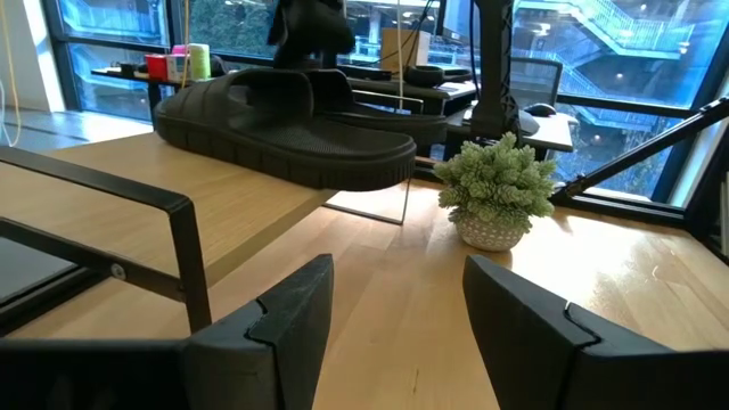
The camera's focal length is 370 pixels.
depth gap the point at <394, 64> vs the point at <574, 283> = 0.824 metres
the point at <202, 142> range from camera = 0.305 metres
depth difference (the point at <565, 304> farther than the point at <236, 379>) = 0.027 metres
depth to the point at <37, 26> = 3.486 metres
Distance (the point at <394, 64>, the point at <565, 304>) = 1.302 metres
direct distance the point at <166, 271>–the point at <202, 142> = 0.176 metres
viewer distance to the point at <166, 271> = 0.157 metres
